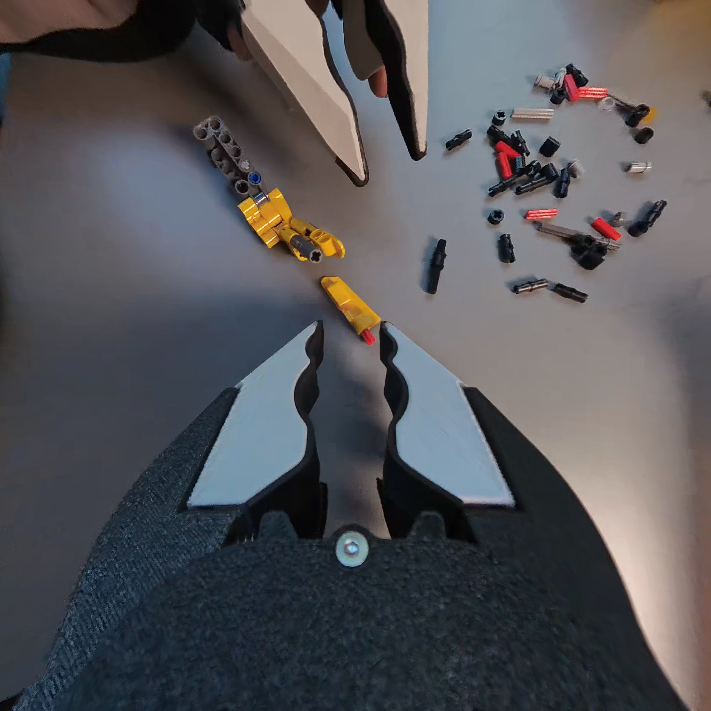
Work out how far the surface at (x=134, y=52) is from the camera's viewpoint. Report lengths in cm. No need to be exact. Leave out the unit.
19

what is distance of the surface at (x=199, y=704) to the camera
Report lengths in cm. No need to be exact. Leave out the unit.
4

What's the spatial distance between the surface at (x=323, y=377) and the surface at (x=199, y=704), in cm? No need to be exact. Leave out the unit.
13

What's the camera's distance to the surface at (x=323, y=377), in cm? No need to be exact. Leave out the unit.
16

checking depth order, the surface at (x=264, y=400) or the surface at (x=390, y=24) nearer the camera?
surface at (x=264, y=400)

